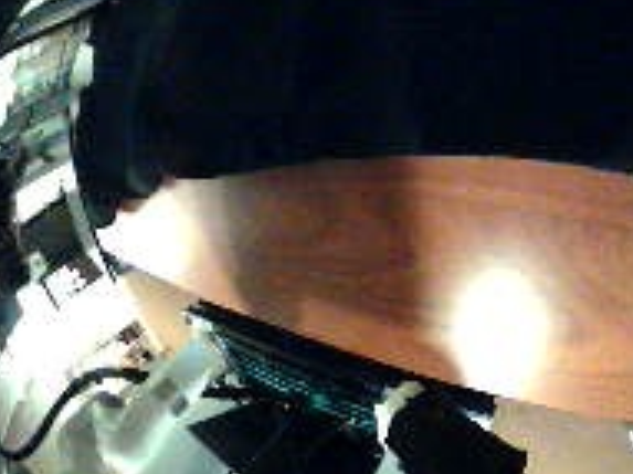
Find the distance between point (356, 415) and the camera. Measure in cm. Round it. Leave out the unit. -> 31
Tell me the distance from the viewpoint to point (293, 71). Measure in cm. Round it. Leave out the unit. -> 11
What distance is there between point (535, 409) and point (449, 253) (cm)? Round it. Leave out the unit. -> 146
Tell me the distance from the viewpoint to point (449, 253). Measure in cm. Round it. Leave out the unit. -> 10
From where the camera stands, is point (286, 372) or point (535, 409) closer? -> point (286, 372)
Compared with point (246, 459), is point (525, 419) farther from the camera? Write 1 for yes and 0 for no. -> 1
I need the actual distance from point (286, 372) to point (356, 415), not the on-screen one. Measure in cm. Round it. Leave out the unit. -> 13
